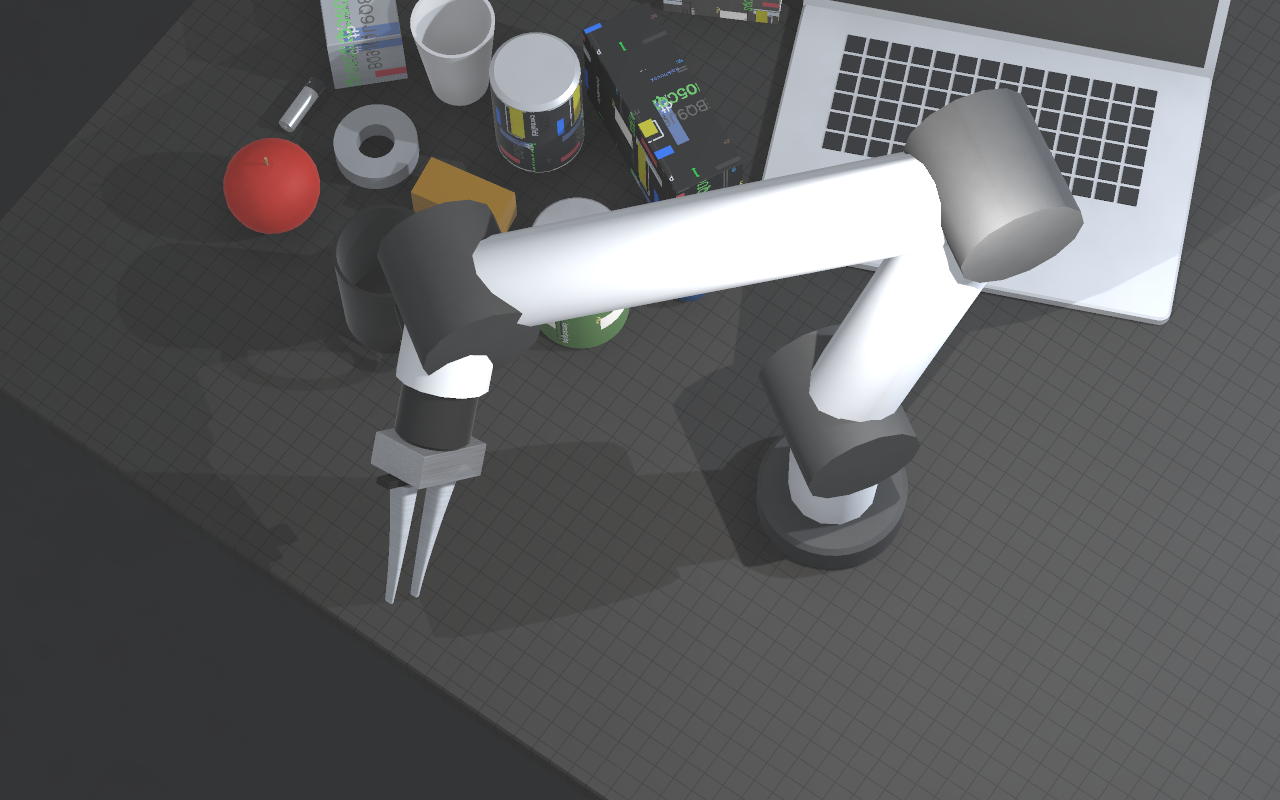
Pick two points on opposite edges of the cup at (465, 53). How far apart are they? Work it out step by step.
Physical size ~ 5.9 cm
Opposite edges: (419, 53), (491, 53)
Size in the image = 491 - 419 = 72 px
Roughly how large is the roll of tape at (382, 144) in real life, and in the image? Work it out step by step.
Physical size ~ 6.9 cm
Opposite edges: (335, 153), (417, 139)
Size in the image = sqrt((417 - 335)**2 + (153 - 139)**2) = 83 px
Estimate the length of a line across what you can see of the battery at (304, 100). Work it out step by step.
Physical size ~ 5.2 cm
Opposite edges: (284, 128), (320, 80)
Size in the image = sqrt((320 - 284)**2 + (128 - 80)**2) = 60 px
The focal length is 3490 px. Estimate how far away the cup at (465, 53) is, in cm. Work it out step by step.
Distance from the camera = focal length * physical size / size in the image = 3490 * 5.9 / 72 = 286.0 cm
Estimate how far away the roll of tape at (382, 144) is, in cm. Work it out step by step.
Distance from the camera = focal length * physical size / size in the image = 3490 * 6.9 / 83 = 290.1 cm
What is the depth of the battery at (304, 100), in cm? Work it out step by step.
Distance from the camera = focal length * physical size / size in the image = 3490 * 5.2 / 60 = 302.5 cm
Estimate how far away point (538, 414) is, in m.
2.805
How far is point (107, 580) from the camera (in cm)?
370.4
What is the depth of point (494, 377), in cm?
282.0
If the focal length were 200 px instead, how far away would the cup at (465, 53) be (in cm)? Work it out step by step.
Distance from the camera = focal length * physical size / size in the image = 200 * 5.9 / 72 = 16.4 cm
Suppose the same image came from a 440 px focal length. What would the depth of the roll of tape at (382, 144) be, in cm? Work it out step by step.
Distance from the camera = focal length * physical size / size in the image = 440 * 6.9 / 83 = 36.6 cm
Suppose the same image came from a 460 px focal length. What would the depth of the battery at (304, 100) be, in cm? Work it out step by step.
Distance from the camera = focal length * physical size / size in the image = 460 * 5.2 / 60 = 39.9 cm
